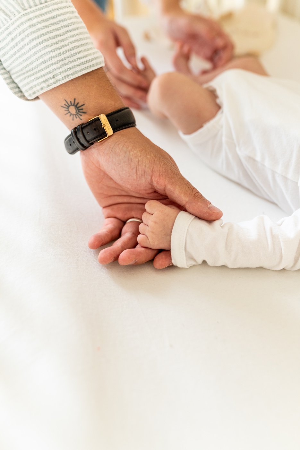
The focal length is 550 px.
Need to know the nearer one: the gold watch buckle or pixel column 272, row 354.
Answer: Pixel column 272, row 354
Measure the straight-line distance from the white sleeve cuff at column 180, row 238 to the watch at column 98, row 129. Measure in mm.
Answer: Around 124 millimeters
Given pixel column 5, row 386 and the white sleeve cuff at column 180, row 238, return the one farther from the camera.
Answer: The white sleeve cuff at column 180, row 238
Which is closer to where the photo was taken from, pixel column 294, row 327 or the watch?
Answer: Pixel column 294, row 327
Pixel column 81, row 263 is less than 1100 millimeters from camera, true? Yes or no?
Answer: Yes
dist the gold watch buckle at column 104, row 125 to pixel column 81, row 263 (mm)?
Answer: Around 124 millimeters
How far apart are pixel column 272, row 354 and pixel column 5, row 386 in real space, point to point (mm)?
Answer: Around 192 millimeters
